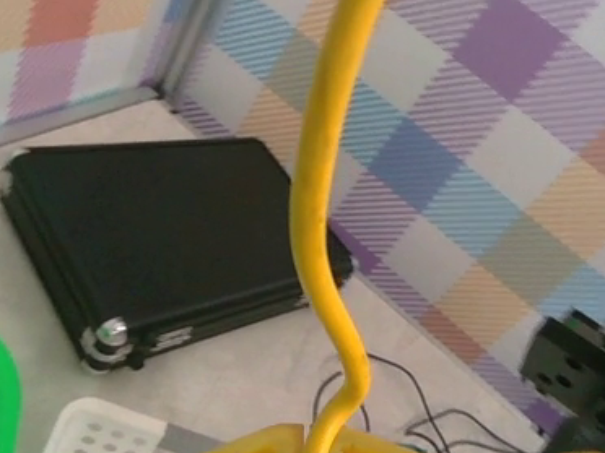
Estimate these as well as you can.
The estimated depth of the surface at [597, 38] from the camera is 63.3cm.
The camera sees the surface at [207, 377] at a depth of 55.9cm.
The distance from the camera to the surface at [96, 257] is 50.7cm.
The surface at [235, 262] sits 58.1cm from the camera.
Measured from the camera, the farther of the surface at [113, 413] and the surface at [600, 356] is the surface at [113, 413].
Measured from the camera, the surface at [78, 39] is 68.7cm away.
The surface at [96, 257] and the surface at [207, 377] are 14.4cm apart.
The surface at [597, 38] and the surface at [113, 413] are 56.5cm apart.
